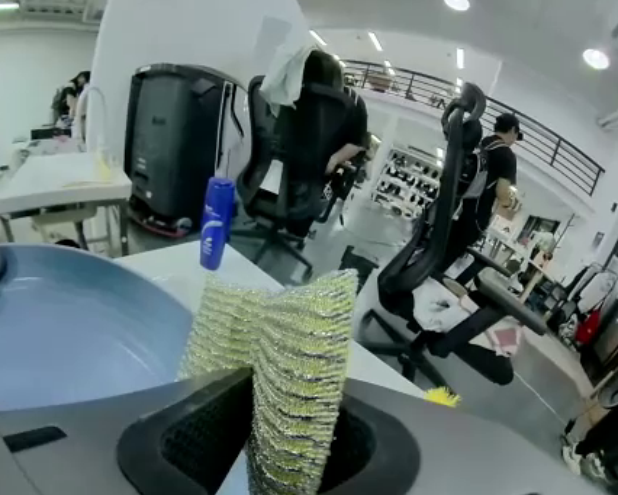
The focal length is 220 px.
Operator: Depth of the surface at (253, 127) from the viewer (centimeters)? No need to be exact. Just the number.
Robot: 103
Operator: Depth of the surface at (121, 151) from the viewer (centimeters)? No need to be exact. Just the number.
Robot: 108
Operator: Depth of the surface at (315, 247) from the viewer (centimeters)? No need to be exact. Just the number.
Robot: 192
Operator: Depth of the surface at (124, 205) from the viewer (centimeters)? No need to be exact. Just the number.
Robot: 61
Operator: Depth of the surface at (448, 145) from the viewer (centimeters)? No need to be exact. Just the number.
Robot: 55
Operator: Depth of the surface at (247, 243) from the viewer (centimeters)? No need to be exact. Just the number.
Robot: 151
